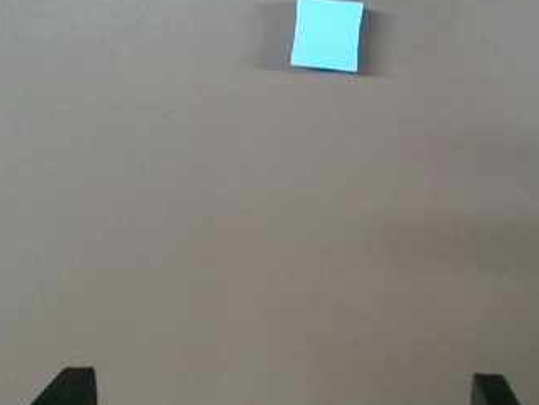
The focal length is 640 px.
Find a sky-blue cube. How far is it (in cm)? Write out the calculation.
Location: (328, 23)
Edges: (295, 30), (360, 37)
Span in pixels = sqrt((360 - 295)^2 + (37 - 30)^2) = 65 px
Physical span ≈ 5.8 cm
Distance from the camera = focal length * physical span / span in pixels = 640 * 5.8 / 65 = 57.1 cm
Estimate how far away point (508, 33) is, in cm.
61.2
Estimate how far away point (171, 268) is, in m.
0.67
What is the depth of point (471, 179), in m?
0.64
